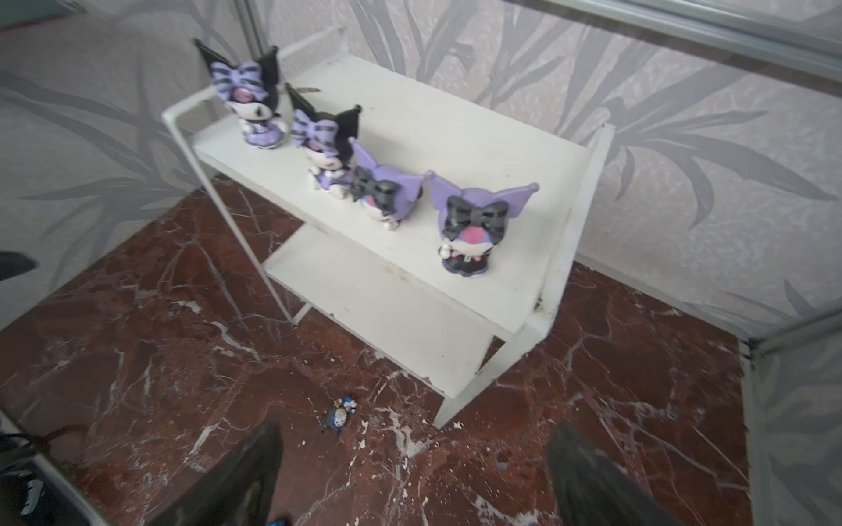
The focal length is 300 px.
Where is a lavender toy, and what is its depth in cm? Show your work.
Location: (244, 84)
Edges: (221, 99), (279, 73)
Size in pixels = √((279 − 221)² + (99 − 73)²) = 64 px
True size ≈ 4.2 cm
Depth = focal length × true size ÷ size in pixels = 300 × 4.2 ÷ 64 = 19.7 cm
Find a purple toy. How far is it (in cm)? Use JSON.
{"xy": [475, 212], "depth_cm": 14.5}
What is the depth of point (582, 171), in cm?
25.1
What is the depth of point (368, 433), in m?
0.436
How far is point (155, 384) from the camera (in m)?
0.452
